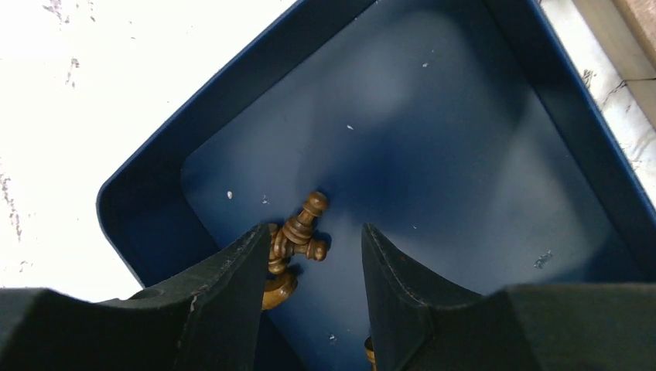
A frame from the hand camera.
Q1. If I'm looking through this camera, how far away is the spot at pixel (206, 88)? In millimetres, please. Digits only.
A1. 120

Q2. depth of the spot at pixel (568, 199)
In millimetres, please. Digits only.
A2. 146

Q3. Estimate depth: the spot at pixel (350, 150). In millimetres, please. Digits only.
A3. 167

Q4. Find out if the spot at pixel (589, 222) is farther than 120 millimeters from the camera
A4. Yes

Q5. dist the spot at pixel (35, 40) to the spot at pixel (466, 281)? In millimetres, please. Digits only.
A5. 289

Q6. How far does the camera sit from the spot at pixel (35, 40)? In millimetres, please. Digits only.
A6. 205

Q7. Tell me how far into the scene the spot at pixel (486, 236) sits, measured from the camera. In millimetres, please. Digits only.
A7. 160

